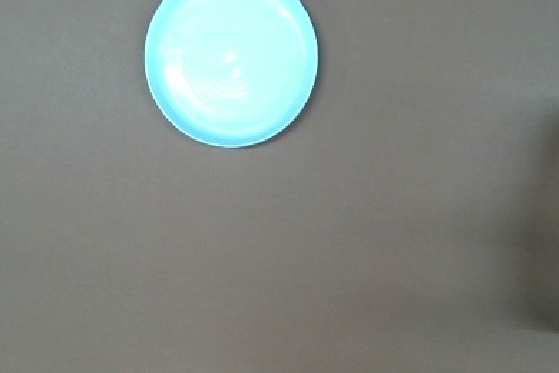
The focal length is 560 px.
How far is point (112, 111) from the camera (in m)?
0.623
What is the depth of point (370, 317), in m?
0.641
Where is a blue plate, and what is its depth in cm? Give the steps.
Location: (231, 56)
Endpoints: (144, 58), (318, 58)
Apparent size = 318 − 144 = 174 px
True size ≈ 18.8 cm
Depth = focal length × true size ÷ apparent size = 560 × 18.8 ÷ 174 = 60.5 cm
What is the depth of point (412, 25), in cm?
58.8
